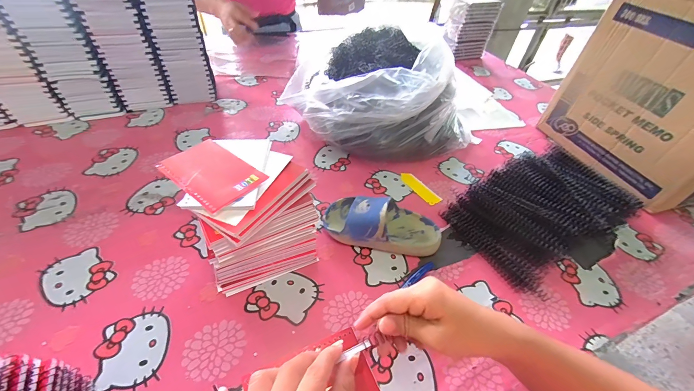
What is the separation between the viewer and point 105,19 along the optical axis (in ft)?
1.75

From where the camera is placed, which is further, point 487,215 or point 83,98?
point 83,98

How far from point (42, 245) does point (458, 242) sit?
0.60 metres

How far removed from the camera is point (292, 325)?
0.36 m

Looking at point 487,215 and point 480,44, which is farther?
point 480,44

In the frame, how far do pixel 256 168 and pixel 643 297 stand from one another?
568mm

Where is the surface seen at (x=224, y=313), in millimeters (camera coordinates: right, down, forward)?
(-152, 147, 365)

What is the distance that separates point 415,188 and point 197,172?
14.25 inches

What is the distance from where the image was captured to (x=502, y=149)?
66.1cm

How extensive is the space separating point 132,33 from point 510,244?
0.78m

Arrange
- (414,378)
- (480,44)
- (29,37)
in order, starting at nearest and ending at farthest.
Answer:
(414,378) < (29,37) < (480,44)

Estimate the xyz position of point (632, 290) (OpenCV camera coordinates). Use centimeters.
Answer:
(41.0, 13.7, 42.1)

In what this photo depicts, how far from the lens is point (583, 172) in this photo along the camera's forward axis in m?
0.51

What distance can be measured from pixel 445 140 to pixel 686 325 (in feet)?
5.23

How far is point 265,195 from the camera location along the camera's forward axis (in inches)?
13.86

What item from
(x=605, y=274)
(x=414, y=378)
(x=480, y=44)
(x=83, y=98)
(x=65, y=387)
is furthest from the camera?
(x=480, y=44)

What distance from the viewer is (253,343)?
13.56 inches

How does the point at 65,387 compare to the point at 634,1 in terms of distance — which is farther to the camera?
the point at 634,1

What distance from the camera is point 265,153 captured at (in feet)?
1.32

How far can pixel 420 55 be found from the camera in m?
0.49

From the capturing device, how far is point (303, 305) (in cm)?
38.1

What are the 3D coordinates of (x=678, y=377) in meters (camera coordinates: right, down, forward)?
(1.263, 0.693, 1.118)

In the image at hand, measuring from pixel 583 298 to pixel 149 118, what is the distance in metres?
0.85
